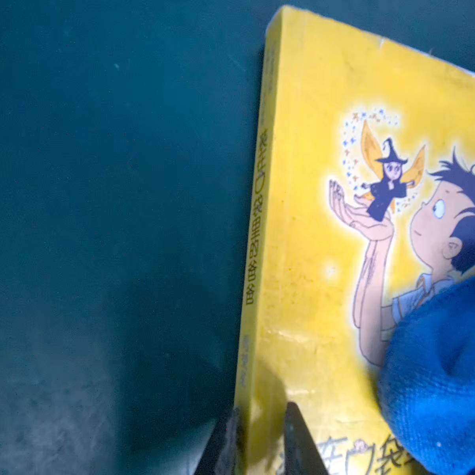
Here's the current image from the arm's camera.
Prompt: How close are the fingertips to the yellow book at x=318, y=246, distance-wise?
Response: 2.1 in

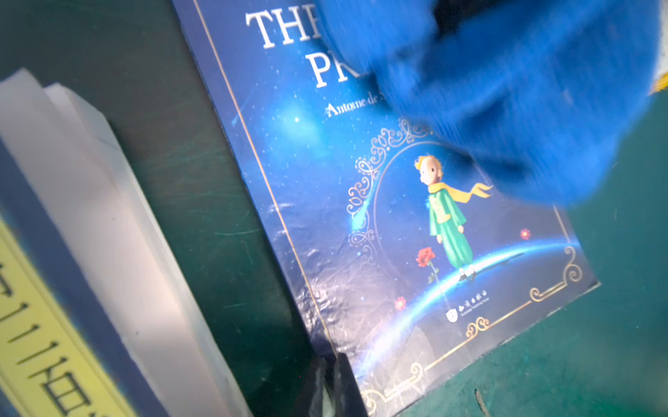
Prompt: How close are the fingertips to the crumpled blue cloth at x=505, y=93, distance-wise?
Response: 4.2 in

